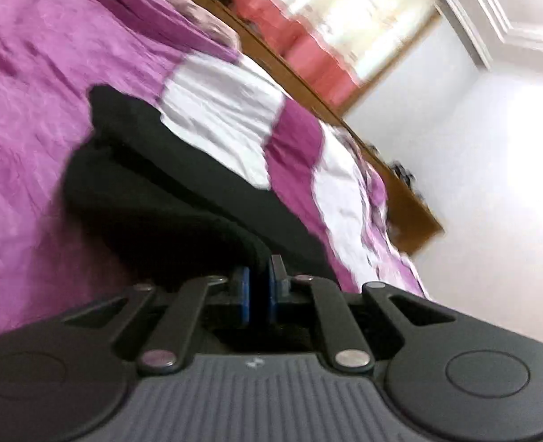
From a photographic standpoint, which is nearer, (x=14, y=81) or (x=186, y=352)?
(x=186, y=352)

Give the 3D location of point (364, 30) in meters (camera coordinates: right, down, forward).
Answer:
(0.883, -1.713, 2.607)

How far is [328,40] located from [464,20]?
151.5cm

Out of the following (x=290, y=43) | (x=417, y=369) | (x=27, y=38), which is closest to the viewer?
(x=417, y=369)

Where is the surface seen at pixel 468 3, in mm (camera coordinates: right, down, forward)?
(1961, -2006, 2267)

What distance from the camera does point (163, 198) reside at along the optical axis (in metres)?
0.346

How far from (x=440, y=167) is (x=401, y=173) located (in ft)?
1.272

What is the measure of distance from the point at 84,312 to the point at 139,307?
0.049 ft

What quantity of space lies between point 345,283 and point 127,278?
0.491 meters

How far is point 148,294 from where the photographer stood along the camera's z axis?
0.286 feet

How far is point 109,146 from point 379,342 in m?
0.324

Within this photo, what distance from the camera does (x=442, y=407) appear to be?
0.151 feet

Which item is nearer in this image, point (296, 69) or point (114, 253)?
point (114, 253)

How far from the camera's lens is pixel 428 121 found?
3141 millimetres

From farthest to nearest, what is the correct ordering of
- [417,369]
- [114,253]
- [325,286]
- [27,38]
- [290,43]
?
[290,43] → [27,38] → [114,253] → [325,286] → [417,369]

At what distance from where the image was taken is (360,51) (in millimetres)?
2698

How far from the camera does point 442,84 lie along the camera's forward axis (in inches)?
117.19

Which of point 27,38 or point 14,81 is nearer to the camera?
point 14,81

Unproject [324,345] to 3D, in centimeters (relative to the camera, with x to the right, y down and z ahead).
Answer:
(1.1, 2.7, 6.7)

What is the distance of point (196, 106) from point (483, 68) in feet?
11.888

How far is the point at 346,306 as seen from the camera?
0.085 m

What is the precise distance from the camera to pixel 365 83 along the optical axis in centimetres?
287.7

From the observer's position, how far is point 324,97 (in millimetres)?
2849
